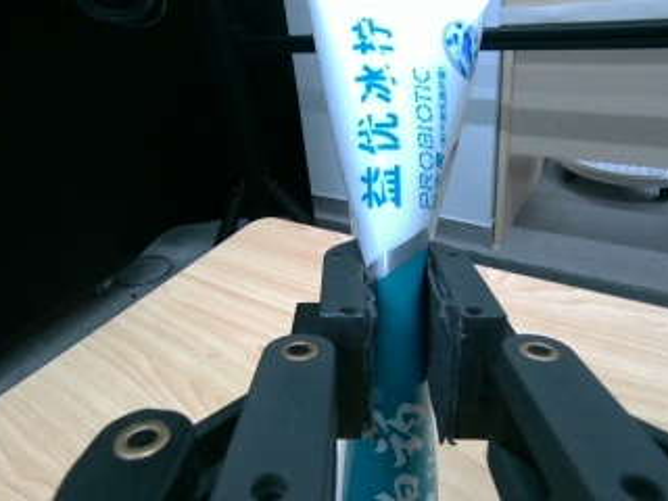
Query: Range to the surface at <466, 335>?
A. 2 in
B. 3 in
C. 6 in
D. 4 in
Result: B
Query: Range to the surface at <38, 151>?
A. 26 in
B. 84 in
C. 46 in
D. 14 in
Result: C
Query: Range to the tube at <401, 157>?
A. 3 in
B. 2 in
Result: A
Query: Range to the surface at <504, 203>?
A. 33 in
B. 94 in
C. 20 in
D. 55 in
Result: D
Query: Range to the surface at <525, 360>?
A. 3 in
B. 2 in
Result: A
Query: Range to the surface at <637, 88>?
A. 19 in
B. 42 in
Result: B
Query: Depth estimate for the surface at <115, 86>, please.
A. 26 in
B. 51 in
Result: B
